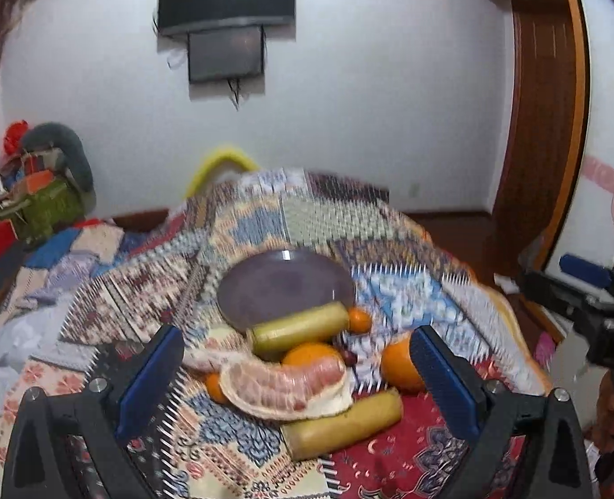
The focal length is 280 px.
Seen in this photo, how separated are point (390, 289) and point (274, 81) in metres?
1.342

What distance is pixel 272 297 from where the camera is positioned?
0.384 metres

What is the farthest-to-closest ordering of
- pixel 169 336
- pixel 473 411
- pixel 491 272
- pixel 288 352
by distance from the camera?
1. pixel 491 272
2. pixel 288 352
3. pixel 169 336
4. pixel 473 411

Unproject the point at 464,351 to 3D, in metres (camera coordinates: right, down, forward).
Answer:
(0.205, 0.132, 0.296)

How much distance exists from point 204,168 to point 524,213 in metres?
2.230

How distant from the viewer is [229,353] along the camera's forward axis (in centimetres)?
24.7

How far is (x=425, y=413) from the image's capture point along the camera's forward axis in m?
0.213

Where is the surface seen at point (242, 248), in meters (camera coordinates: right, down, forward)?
(-0.125, -0.001, 0.522)

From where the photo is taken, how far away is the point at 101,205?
1372mm

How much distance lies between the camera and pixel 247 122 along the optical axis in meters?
1.373

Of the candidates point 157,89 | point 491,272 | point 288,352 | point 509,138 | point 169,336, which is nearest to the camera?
point 169,336

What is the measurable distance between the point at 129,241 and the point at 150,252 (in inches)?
18.01

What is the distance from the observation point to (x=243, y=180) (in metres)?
0.729

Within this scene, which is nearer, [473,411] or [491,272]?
[473,411]

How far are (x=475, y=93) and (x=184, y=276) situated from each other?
2.142 metres

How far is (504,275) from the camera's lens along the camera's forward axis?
1409mm

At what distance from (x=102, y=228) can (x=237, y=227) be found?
2.228 ft

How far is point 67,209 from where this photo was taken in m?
1.122

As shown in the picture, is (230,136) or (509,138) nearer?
(230,136)

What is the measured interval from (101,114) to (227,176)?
0.893 metres

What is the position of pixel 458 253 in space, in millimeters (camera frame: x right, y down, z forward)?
(993, 27, 1597)

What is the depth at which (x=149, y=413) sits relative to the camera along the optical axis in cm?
6.7

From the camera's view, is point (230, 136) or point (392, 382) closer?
point (392, 382)
